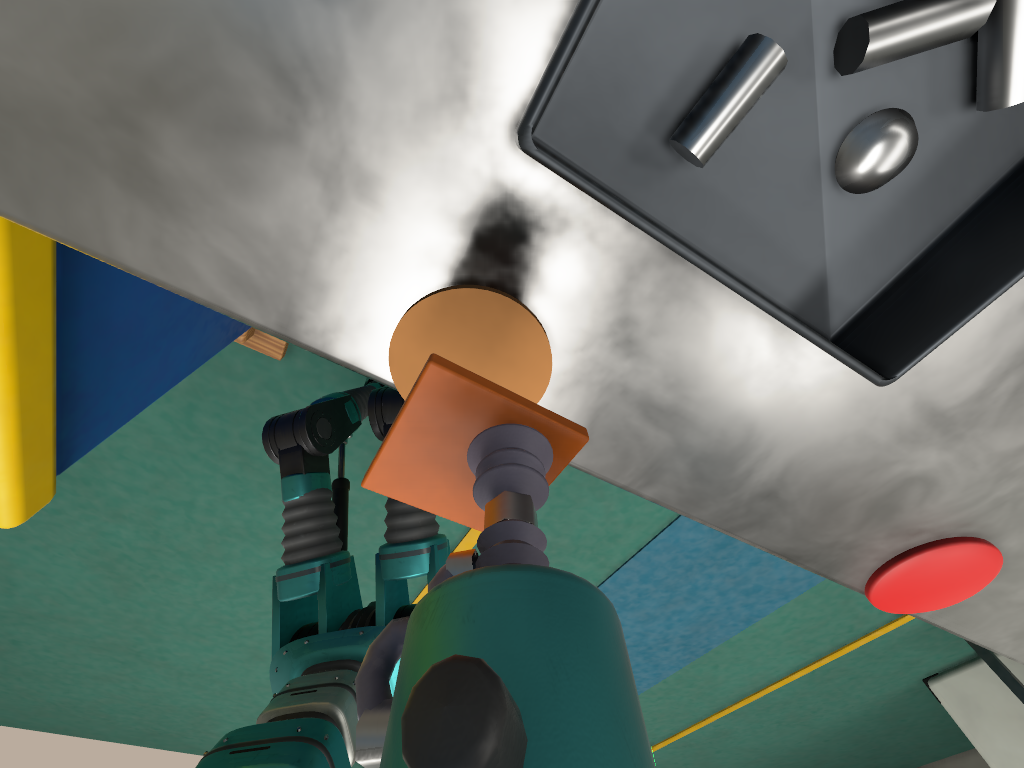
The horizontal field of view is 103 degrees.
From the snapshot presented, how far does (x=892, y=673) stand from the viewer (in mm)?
2263

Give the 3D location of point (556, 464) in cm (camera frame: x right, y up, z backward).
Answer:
(1.3, -2.4, -11.8)

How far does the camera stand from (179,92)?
0.143 metres

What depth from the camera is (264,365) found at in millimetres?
1158

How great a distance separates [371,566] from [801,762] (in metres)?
3.666

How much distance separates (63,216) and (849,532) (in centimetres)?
46.3

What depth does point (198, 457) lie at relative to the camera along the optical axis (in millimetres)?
1333

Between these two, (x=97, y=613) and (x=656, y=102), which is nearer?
(x=656, y=102)

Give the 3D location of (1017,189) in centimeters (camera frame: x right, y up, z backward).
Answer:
(19.3, 7.4, -15.4)

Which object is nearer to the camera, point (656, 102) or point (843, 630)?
point (656, 102)

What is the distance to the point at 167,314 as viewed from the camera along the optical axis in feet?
2.096

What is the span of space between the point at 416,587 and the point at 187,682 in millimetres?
1544

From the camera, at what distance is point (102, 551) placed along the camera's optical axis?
1.571m

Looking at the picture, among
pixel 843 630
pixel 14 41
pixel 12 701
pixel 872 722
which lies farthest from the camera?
pixel 872 722

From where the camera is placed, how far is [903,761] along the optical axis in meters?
3.030

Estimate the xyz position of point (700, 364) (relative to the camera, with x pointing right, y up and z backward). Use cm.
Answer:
(9.6, 1.0, -20.6)

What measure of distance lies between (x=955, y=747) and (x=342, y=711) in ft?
15.482

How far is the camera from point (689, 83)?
142mm

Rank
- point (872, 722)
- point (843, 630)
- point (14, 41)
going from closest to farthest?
point (14, 41)
point (843, 630)
point (872, 722)

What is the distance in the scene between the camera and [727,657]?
2.125 meters

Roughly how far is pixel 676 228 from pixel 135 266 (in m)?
0.231

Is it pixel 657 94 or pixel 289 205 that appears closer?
pixel 657 94

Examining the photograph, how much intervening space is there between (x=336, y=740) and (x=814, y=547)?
0.500 m
